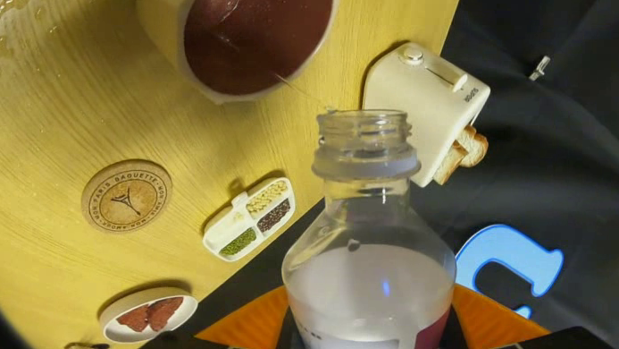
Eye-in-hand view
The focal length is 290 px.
distance to pixel (523, 313) minus distance to the cream toaster at (426, 102): 14 centimeters
depth to the round wooden coaster at (126, 196): 24 centimeters
farther of pixel (336, 165) and the cream cup at (238, 17): the cream cup at (238, 17)
pixel (341, 104) compared to pixel (234, 183), nearer: pixel (234, 183)
distance from camera to pixel (296, 304): 10 centimeters
